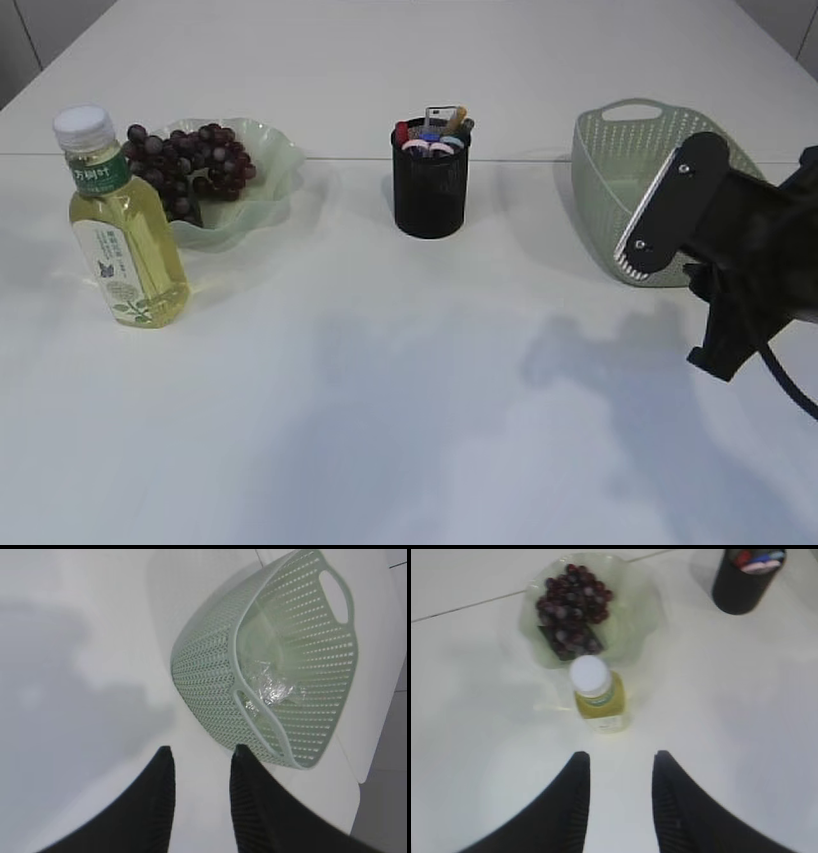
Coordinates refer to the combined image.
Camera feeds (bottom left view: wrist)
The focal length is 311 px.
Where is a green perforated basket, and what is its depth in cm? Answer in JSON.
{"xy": [210, 669], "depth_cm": 23.0}
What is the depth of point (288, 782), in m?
0.384
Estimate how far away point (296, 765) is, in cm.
24.5
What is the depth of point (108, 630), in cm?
24.9
